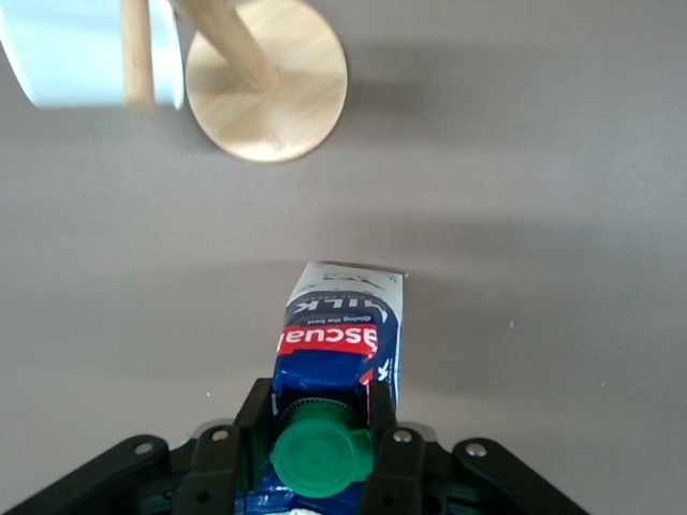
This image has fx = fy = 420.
**what is distance of the spot at x=346, y=474 to the camera
Use centimetres. Answer in JSON.**
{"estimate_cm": 14.0}

**Please determine how far apart the spot at x=340, y=416 and the spot at x=655, y=293 are. Use centimetres. Answer in JSON.**
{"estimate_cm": 33.4}

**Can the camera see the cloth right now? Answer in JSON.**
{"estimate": false}

